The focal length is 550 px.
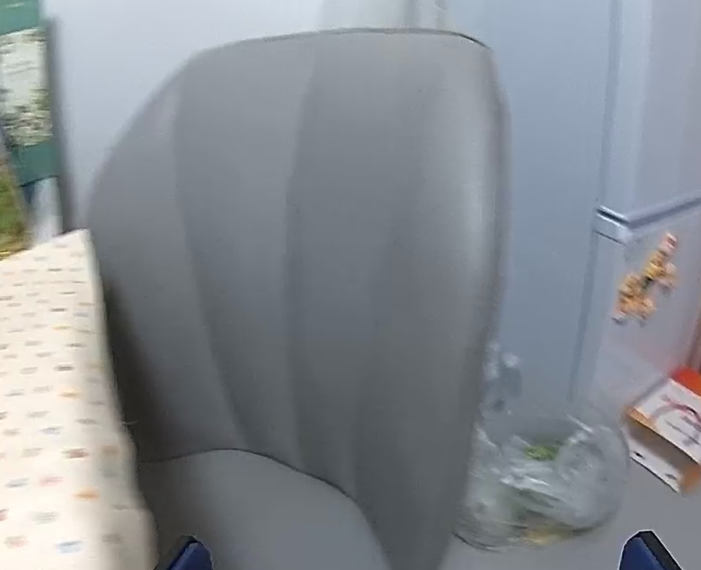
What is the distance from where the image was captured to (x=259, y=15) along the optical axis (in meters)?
0.949

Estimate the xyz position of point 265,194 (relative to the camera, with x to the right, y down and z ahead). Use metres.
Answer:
(-0.084, -0.090, 0.539)

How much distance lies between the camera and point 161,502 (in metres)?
0.579

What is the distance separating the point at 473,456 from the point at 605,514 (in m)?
0.643

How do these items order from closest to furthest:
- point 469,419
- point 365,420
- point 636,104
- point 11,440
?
point 11,440 < point 469,419 < point 365,420 < point 636,104

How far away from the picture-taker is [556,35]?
775 mm

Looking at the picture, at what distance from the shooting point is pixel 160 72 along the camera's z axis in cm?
90.8

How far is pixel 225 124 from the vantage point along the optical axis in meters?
0.548

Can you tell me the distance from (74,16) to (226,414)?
724mm

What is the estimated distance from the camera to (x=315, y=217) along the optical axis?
50.5cm

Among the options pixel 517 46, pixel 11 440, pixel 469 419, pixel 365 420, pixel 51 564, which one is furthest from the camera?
pixel 517 46

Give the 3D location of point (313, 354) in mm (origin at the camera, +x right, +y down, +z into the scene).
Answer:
(-37, 67, 538)

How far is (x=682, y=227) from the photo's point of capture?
0.902 m

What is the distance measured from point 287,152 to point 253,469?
1.169ft

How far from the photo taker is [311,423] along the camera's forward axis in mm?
576

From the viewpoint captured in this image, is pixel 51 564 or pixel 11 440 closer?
pixel 51 564

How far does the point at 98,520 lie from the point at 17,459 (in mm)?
74

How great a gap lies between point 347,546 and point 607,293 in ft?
2.019

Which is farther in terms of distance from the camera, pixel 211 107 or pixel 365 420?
pixel 211 107

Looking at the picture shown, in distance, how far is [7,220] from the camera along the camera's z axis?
50.9 centimetres

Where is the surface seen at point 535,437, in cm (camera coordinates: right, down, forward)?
(31.1, 25.2, 86.8)

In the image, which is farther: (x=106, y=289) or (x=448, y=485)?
(x=106, y=289)

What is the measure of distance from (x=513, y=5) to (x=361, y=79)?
0.531 m
